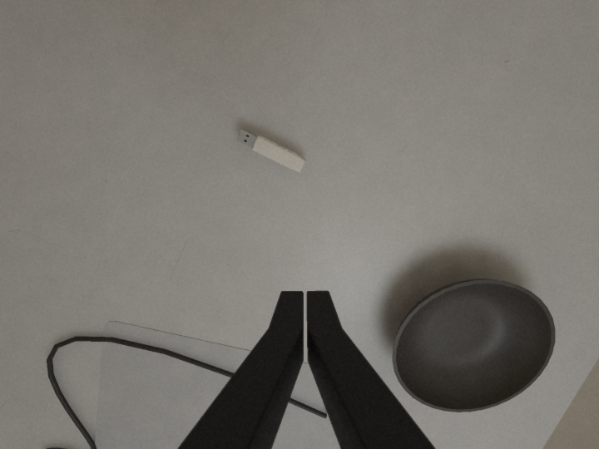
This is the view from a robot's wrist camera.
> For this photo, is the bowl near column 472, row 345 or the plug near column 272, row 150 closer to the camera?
plug
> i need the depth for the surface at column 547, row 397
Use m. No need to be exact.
0.28
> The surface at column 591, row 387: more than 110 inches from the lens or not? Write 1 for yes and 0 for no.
0
